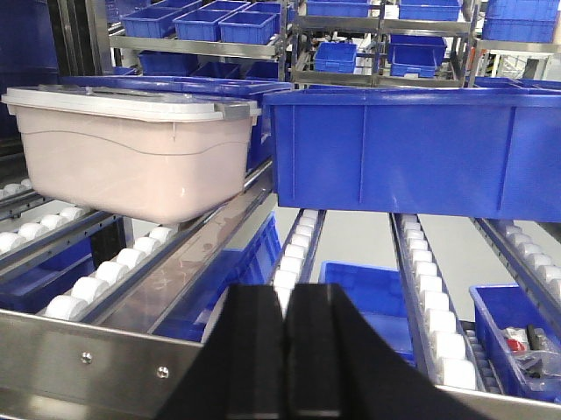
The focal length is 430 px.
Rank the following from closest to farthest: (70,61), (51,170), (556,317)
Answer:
(556,317) → (51,170) → (70,61)

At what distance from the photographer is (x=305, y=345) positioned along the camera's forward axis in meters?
0.089

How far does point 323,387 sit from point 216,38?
8.569 ft

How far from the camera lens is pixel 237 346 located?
0.087 m

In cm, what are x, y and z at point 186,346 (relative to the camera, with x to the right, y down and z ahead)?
(-6.1, 9.9, 28.4)

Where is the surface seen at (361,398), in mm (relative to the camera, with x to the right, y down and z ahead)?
(13, 34, 72)

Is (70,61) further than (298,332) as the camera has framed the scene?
Yes

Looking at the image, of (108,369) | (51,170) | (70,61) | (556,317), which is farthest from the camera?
(70,61)

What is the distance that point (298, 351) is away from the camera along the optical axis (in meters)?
0.086

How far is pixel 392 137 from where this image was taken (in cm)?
58.7

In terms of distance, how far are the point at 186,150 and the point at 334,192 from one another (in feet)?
0.775

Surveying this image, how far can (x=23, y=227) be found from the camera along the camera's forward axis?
499 mm

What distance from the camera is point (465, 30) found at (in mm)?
2397

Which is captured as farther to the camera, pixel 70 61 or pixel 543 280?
pixel 70 61

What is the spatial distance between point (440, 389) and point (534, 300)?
0.476 metres

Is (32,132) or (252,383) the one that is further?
(32,132)

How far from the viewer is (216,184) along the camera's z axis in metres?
0.558

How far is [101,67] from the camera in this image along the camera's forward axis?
0.906 metres

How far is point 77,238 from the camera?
54.4cm

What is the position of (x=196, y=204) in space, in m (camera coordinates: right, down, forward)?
(-0.103, 0.010, 0.532)

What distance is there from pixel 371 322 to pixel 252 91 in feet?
2.474

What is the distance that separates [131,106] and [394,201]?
372mm

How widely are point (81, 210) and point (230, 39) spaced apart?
2.078 meters
